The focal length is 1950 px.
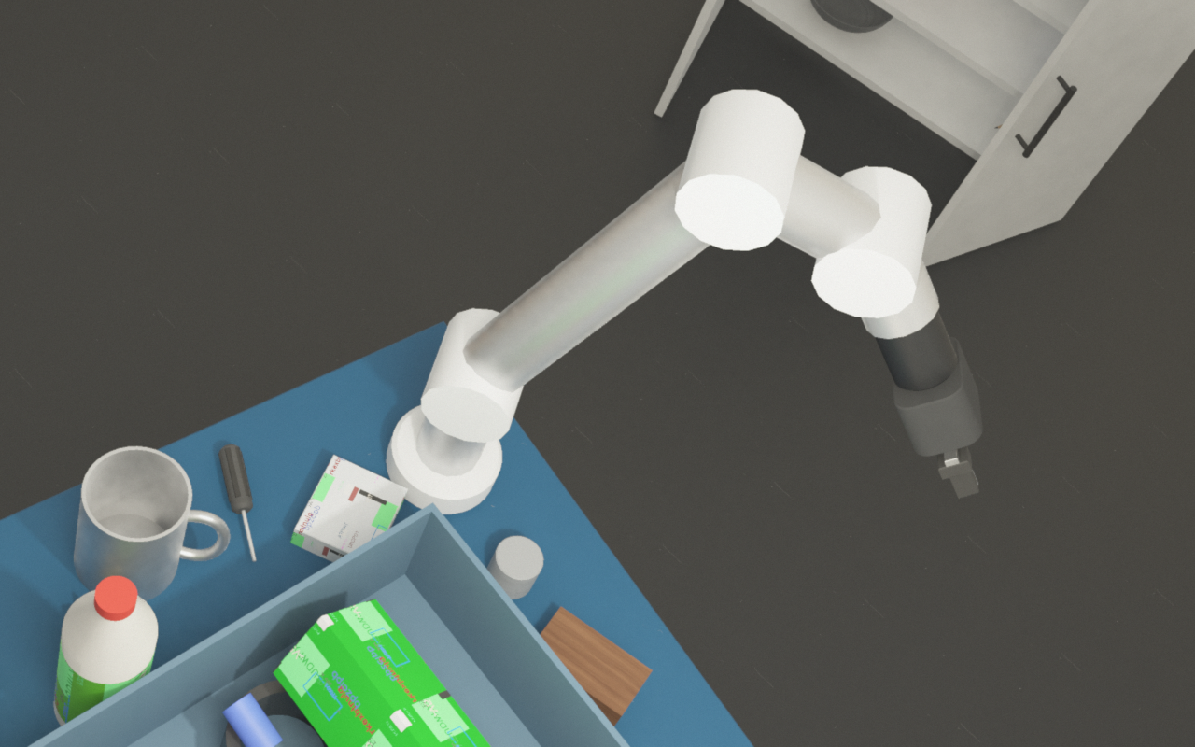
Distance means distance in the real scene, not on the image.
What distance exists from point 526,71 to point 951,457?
5.666 ft

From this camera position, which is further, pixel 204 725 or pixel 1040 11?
pixel 1040 11

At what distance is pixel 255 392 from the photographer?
8.730 ft

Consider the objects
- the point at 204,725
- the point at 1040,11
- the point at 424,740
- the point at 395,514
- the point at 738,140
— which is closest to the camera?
the point at 738,140

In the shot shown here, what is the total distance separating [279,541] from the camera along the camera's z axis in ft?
5.551

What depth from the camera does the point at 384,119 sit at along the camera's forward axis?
297.9 centimetres

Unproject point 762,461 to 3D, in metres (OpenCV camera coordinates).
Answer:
(0.239, 0.128, 2.831)

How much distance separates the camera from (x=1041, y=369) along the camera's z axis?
3074mm

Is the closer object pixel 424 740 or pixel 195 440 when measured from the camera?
pixel 424 740

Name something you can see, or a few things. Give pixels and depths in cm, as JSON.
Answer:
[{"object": "bottle", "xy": [103, 647], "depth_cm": 143.0}, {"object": "box", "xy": [347, 510], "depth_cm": 169.5}]

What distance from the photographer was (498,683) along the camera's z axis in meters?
1.661

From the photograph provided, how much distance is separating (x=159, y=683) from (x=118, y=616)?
0.318ft

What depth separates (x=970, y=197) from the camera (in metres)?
2.962

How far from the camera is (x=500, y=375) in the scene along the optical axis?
5.216 ft

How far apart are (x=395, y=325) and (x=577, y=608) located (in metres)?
1.115

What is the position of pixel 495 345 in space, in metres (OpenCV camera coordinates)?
(-0.083, -0.023, 1.576)

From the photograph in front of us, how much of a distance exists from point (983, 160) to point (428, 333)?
4.239ft

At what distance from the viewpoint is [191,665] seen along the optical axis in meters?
1.503
